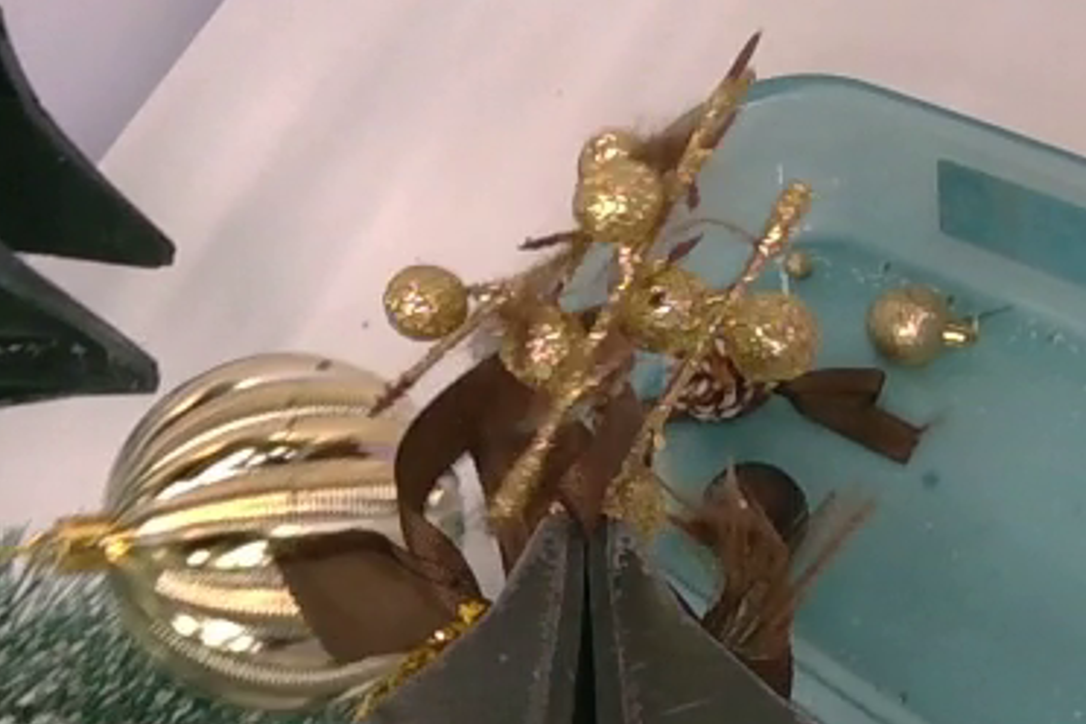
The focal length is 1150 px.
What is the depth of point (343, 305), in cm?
68.3
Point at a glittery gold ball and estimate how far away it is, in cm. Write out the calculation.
Location: (424, 296)
Edge pixels: (426, 267), (426, 340)
Apparent size = 340 - 267 = 73 px
True size: about 1.1 cm
Depth = focal length * true size / apparent size = 1150 * 1.1 / 73 = 17.3 cm
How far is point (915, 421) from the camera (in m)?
0.522
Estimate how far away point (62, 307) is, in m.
0.397
